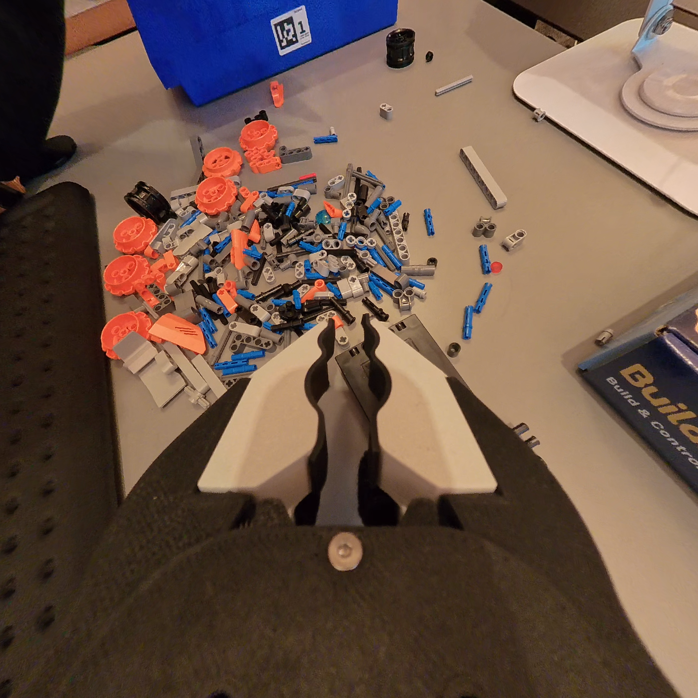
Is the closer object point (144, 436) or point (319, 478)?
point (319, 478)

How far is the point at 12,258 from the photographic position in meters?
0.26

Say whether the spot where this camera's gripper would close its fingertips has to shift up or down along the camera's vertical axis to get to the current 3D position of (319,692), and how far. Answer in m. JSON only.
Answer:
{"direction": "down", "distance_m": 0.058}

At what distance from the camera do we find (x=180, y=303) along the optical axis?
0.766ft

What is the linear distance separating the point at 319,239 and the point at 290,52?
27.8 centimetres

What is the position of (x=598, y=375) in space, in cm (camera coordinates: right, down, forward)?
(13.6, 1.4, 15.9)

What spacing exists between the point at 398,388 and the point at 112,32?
74.4 centimetres

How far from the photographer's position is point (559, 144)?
9.71 inches

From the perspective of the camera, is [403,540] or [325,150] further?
[325,150]

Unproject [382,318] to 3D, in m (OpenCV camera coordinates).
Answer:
(0.024, -0.021, 0.203)

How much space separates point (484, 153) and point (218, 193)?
0.24 meters

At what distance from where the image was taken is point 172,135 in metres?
0.34

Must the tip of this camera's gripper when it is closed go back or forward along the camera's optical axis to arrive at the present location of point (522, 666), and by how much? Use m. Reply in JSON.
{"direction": "back", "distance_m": 0.114}

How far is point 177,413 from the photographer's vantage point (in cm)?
20.5

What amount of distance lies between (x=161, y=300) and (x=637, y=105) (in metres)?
0.42

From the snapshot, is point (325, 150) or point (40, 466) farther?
point (325, 150)

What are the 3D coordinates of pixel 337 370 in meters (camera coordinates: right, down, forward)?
(-0.008, 0.015, 0.200)

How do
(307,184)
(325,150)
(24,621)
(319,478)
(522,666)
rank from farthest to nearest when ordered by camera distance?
(325,150), (307,184), (24,621), (319,478), (522,666)

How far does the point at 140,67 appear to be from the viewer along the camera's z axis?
0.41 meters

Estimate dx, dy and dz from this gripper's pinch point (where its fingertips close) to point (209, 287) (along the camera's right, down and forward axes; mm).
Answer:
(-112, -34, 82)

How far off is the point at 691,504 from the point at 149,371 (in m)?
0.33

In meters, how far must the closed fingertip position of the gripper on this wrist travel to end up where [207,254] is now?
0.16

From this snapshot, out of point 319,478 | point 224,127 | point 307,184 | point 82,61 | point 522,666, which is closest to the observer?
point 522,666

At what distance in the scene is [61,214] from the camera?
278 mm

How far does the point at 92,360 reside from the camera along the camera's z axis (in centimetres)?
21.7

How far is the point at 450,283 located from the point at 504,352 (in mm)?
61

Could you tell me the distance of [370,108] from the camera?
0.992 ft
